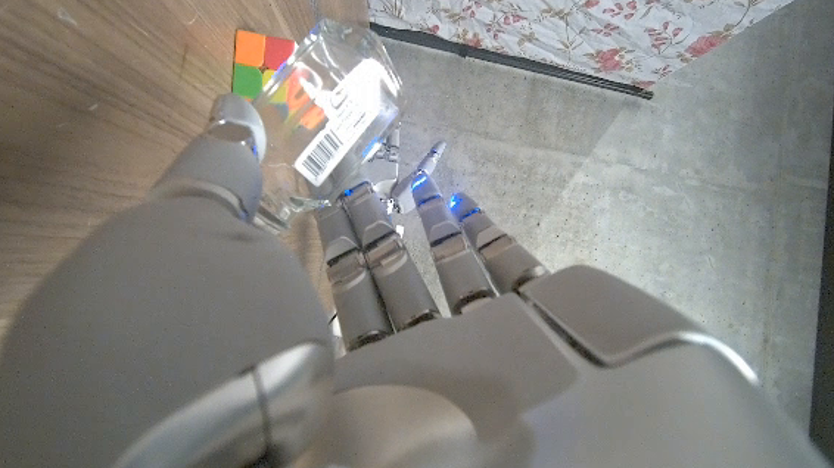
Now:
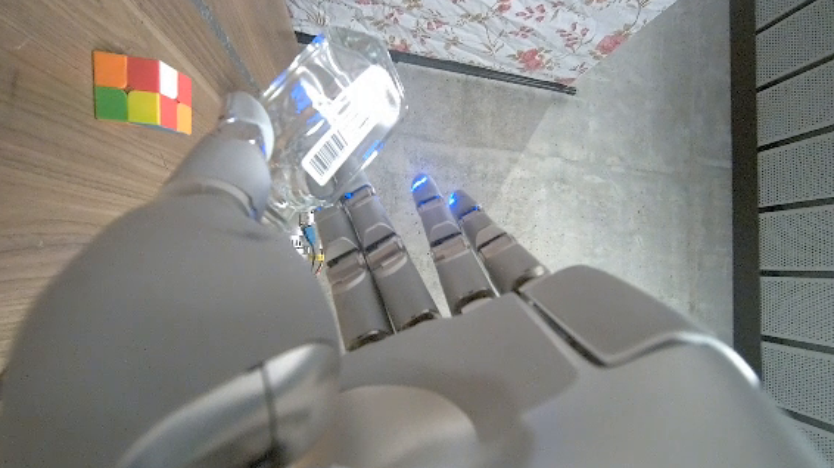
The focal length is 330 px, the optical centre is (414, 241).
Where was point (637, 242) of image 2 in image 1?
[707, 262]
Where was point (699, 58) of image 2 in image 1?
[798, 65]
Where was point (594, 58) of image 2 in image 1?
[682, 60]
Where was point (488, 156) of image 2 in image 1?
[551, 159]
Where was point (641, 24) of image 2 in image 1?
[746, 24]
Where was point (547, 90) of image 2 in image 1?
[620, 93]
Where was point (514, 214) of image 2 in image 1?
[574, 220]
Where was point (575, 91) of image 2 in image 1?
[651, 96]
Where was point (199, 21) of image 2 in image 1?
[307, 6]
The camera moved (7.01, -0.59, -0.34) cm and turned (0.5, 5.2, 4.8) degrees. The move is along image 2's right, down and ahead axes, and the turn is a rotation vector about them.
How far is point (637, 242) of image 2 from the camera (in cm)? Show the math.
Match in image 1: (707, 262)
Lens distortion: small
Corrected for the turn = (707, 262) rotated by (-0.5, -5.2, -4.8) degrees = (658, 242)
Parallax in x = 658 - 637 = 21 px
Pixels from centre = 658 - 414 = 244 px
Depth = (focal length × move right - pixels from centre × move ahead) / parallax = (330 × 7.01 - 244 × (-0.34)) / 21 = (2313.3 - (-82.96)) / 21 = 2396.26 / 21 = 114.1 cm
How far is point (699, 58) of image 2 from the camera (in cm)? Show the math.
Match in image 1: (798, 65)
Lens distortion: small, but non-square pixels can throw off triangulation
Depth ≈ 123.1 cm
